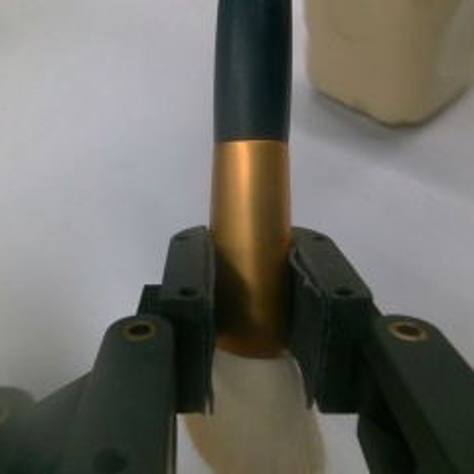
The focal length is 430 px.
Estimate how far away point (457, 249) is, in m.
0.185
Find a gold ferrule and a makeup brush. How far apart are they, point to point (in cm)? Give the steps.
Gold ferrule: pixel (251, 236), depth ≈ 7.9 cm
Makeup brush: pixel (257, 437), depth ≈ 7.8 cm
Offset in the image plane ≈ 3.7 cm
Depth offset = 7.9 - 7.8 = 0.1 cm
Distance = sqrt(offset in the image plane^2 + depth offset^2) = sqrt(3.7^2 + 0.1^2) = 3.7 cm
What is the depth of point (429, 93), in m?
0.213
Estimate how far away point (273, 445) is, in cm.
7.8
